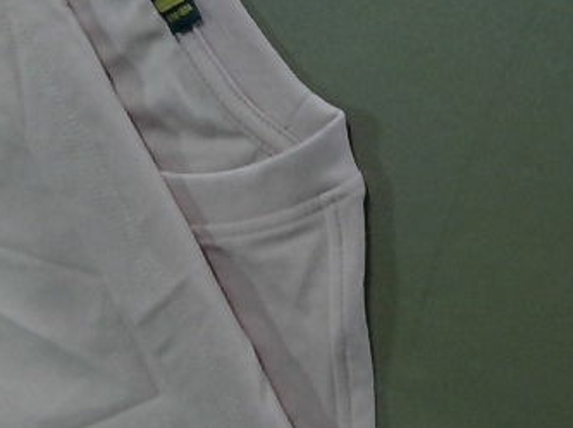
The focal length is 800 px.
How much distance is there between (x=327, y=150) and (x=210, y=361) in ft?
0.253

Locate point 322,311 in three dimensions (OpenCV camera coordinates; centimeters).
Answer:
(1.1, 3.0, 24.4)

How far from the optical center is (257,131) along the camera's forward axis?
0.246 metres

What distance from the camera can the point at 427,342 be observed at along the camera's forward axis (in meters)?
0.235

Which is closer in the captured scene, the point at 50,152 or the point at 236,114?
the point at 236,114

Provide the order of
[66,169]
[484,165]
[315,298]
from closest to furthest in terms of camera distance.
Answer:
1. [484,165]
2. [315,298]
3. [66,169]

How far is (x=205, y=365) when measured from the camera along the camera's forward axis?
25.9 centimetres

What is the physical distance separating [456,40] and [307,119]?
5.1cm

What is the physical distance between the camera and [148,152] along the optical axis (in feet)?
0.852

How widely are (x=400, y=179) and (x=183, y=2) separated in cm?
8.7

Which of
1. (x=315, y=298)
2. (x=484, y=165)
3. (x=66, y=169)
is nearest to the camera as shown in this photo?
(x=484, y=165)

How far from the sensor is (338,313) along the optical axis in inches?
9.54

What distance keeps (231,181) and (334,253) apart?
40mm

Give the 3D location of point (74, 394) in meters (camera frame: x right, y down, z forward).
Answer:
(-0.069, 0.059, 0.277)

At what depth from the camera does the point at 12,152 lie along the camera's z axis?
276 millimetres

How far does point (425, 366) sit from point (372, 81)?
86 millimetres

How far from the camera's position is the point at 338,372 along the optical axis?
24.5cm

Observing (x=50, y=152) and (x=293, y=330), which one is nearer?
(x=293, y=330)

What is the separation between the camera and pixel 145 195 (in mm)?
260

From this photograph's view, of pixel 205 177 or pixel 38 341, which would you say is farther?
pixel 38 341

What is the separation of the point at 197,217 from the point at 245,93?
1.67 inches

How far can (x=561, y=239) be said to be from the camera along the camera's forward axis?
0.218m

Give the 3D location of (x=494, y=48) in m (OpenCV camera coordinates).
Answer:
(0.059, -0.047, 0.219)
